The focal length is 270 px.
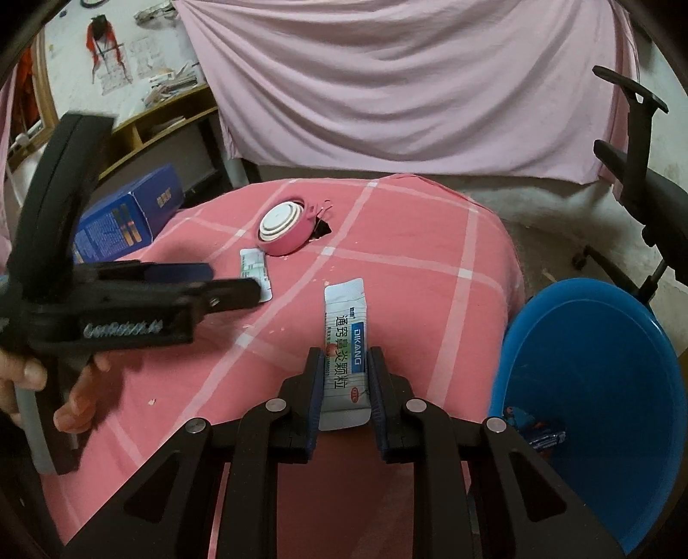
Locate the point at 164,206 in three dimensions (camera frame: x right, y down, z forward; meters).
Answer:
(-0.240, -0.110, 0.289)

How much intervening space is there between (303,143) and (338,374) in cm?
109.2

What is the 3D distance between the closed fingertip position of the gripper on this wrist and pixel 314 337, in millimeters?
20

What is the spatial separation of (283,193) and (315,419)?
0.256 metres

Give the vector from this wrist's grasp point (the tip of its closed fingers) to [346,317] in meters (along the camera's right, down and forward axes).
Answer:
(0.001, -0.021, 0.003)

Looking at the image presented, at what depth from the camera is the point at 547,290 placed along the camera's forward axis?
0.167 meters

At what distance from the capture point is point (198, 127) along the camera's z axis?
1.173 meters

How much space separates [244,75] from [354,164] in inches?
25.47

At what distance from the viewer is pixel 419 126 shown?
76.5 centimetres

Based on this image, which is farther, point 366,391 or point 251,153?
point 251,153

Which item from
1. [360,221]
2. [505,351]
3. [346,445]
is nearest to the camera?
[346,445]

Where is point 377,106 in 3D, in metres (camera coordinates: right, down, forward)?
(0.126, -0.633, 0.769)

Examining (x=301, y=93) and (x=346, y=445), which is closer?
(x=346, y=445)

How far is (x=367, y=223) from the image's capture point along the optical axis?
214 mm

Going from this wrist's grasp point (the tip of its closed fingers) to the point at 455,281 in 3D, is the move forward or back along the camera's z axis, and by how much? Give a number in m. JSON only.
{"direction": "forward", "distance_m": 0.027}

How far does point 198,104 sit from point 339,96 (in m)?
0.701

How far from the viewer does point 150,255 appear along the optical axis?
233 millimetres

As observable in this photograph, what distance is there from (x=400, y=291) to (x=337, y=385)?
0.238ft

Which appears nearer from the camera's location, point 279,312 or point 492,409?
point 492,409

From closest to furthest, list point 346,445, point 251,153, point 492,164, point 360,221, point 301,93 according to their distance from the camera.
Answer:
point 346,445 < point 360,221 < point 492,164 < point 301,93 < point 251,153

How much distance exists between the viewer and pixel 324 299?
16.0 cm

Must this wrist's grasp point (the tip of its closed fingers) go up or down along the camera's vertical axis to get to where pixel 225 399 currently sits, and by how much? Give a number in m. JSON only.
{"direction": "down", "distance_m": 0.019}

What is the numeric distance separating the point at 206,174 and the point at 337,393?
1669mm

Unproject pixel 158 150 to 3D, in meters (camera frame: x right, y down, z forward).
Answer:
(-0.963, -0.717, 1.000)

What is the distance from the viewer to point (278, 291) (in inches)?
6.81

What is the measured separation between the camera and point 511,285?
0.604ft

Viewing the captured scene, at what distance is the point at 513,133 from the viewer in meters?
0.623
